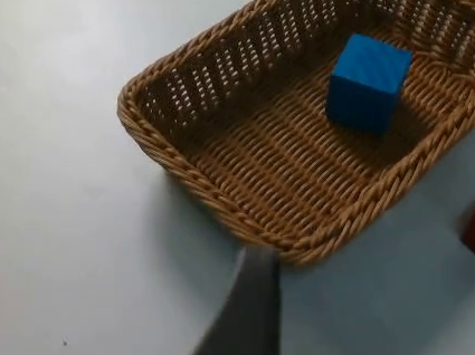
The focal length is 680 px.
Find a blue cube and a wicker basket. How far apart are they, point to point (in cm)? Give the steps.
Blue cube: at (369, 72), depth ≈ 51.0 cm
Wicker basket: at (228, 111), depth ≈ 55.3 cm
Gap across the image ≈ 11.0 cm
Depth gap = 55.3 − 51.0 = 4.3 cm
Straight-line distance = √(gap across the image² + depth gap²) = √(11.0² + 4.3²) = 11.8 cm
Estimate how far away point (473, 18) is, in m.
0.561
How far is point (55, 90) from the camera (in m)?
0.577
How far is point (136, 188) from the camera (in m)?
0.516
